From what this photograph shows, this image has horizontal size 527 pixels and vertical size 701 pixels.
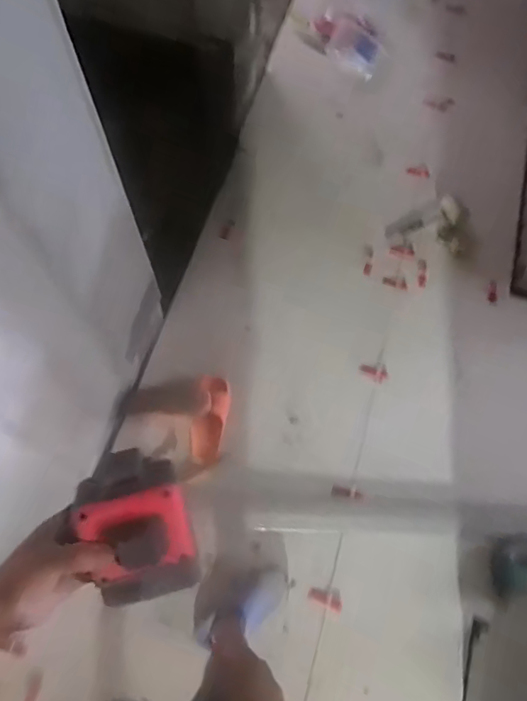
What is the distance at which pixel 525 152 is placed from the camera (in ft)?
5.807

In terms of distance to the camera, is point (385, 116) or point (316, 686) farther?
point (385, 116)

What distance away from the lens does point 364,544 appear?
1372 mm

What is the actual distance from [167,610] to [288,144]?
167.4cm

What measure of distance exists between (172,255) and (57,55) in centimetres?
108.8

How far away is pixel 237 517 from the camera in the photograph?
1.410m

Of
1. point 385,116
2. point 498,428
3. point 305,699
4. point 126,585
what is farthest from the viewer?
point 385,116

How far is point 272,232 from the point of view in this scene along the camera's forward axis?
5.481 feet

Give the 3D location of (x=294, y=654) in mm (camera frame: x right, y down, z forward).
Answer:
(78, 766, 1272)

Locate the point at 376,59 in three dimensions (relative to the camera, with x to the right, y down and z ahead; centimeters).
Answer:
(44.4, -114.9, 204.6)

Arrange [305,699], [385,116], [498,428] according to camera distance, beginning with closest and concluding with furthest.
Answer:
1. [305,699]
2. [498,428]
3. [385,116]

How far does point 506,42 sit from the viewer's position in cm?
201.8

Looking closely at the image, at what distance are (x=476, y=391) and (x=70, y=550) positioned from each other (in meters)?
1.579

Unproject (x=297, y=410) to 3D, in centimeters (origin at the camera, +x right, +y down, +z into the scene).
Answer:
(10.3, 18.3, 155.1)

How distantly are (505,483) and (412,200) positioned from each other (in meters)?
1.001

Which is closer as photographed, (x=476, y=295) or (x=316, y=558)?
(x=316, y=558)

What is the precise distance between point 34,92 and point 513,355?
1.560 metres

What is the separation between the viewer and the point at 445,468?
140.9 cm

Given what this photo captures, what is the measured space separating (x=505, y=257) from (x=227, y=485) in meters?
1.152

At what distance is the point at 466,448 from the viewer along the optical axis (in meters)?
1.730

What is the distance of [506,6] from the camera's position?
2088 millimetres

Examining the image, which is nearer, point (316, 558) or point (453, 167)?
point (316, 558)

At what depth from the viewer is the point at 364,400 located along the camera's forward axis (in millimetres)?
1541
